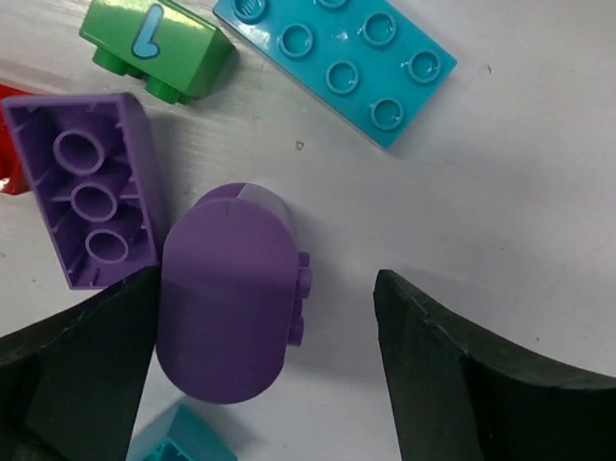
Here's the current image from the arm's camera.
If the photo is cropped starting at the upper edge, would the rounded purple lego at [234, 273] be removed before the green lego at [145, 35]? no
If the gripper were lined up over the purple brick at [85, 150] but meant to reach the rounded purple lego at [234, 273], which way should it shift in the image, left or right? right
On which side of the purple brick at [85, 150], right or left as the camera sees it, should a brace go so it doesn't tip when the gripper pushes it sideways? left
